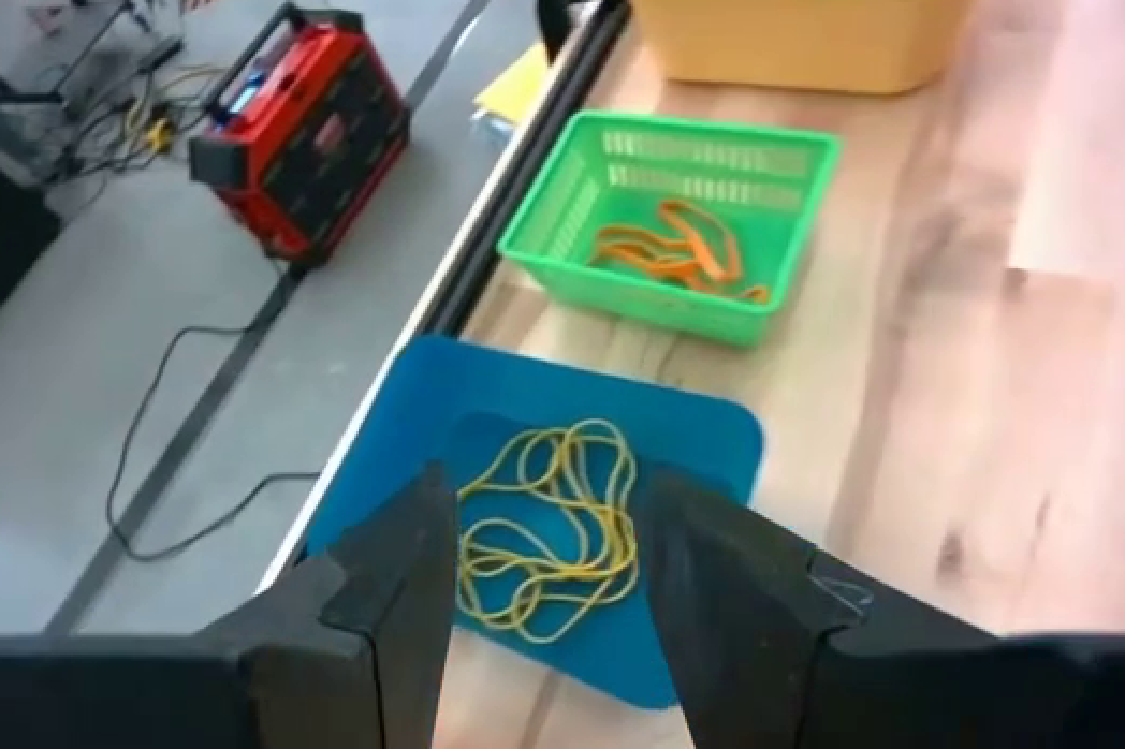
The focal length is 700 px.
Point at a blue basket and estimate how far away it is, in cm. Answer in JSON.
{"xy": [587, 481], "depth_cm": 35.9}
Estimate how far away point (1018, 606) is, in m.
0.277
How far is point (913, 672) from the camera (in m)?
0.047
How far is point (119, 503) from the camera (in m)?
1.614
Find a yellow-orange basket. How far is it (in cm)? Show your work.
Pixel: (801, 31)
Edge pixels: (647, 36), (954, 36)
Apparent size = 954 - 647 = 307 px
Real size: about 17.1 cm
Distance = focal length * real size / apparent size = 700 * 17.1 / 307 = 39.0 cm
